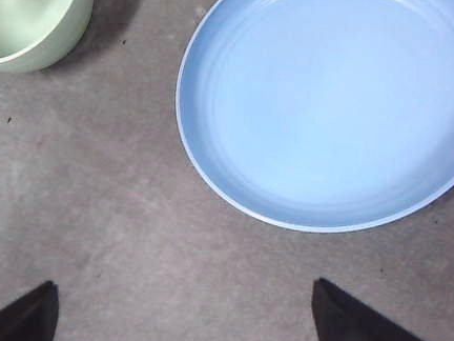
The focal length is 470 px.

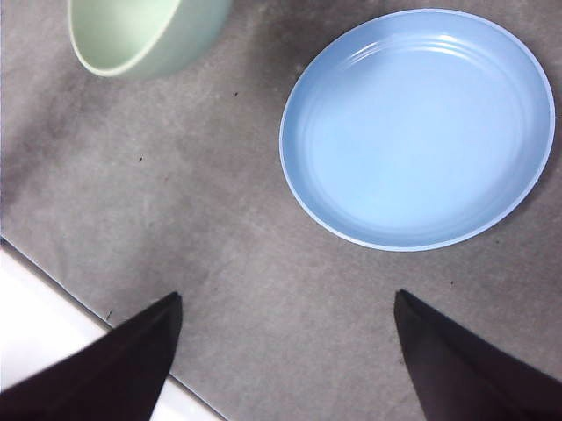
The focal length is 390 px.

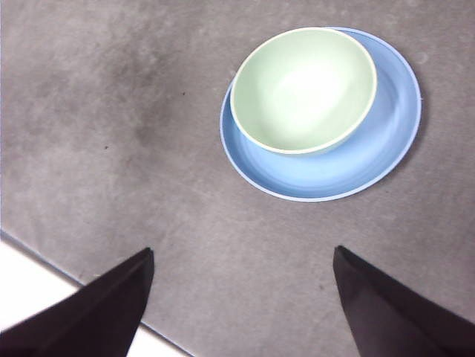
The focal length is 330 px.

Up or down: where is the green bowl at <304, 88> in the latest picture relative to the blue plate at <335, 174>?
up
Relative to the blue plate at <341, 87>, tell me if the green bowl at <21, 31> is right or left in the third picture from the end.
left
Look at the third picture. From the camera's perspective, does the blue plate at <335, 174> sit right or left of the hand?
right
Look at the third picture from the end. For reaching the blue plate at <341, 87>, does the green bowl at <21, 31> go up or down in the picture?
down
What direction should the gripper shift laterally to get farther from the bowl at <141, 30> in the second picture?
right
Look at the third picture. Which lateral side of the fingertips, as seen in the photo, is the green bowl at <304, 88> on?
right
